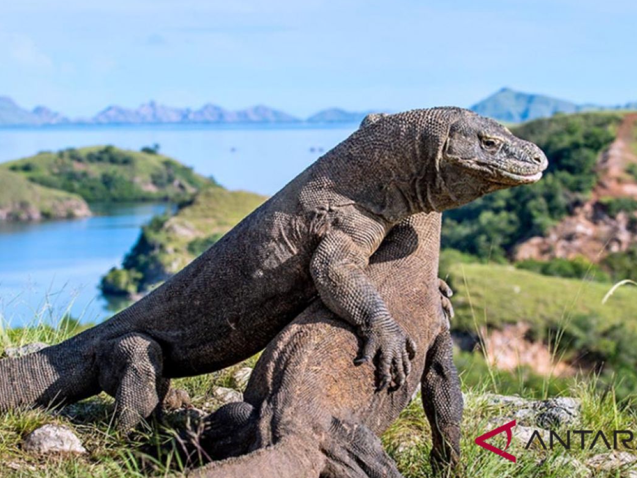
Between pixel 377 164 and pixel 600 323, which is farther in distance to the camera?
pixel 600 323

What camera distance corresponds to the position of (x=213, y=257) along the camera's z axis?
645 centimetres

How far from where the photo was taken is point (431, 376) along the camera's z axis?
6.12 meters

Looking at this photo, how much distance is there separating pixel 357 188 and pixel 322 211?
0.28m

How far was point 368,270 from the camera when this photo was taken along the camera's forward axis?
606 cm

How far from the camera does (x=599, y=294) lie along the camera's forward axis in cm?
7931

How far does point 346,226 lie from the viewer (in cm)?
601

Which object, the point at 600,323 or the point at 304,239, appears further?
the point at 600,323

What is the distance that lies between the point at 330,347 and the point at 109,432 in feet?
6.47

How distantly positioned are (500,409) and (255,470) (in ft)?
12.1

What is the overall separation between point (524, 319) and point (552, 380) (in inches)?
2339

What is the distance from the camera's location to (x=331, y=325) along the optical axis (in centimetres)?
565

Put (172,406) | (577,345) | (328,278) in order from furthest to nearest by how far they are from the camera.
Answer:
(577,345) > (172,406) > (328,278)

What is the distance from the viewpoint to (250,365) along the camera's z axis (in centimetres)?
871

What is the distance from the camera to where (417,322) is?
593 cm

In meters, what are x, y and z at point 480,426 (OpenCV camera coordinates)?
(1.13, 1.32, 6.45)

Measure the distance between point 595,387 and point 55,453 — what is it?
480 cm

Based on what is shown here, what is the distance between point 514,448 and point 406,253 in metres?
1.56

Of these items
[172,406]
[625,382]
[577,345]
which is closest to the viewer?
[172,406]

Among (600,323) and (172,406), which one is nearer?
(172,406)

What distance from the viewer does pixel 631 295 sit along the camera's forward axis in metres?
77.7

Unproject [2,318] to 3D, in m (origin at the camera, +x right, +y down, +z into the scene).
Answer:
(-3.14, 0.79, 9.18)

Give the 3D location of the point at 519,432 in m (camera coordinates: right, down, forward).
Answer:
(1.56, 1.50, 7.11)
